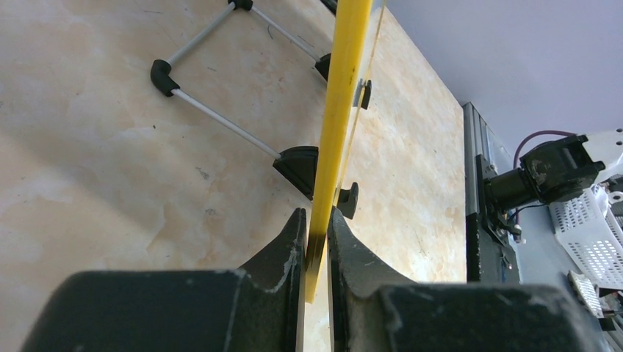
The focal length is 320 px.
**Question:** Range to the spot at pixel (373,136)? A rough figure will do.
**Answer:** 376 mm

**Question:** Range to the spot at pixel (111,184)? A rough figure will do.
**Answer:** 163 mm

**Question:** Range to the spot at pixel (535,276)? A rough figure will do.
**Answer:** 564 mm

